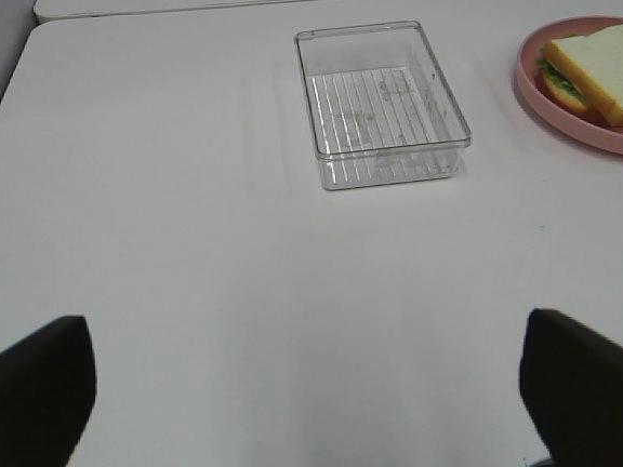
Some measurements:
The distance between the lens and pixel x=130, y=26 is 65.4 centimeters.
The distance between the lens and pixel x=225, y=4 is 67.9 centimeters.
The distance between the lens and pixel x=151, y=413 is 36.2 centimeters.
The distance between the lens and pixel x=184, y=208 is 47.1 centimeters.
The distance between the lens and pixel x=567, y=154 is 50.1 centimeters.
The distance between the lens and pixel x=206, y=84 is 57.9 centimeters.
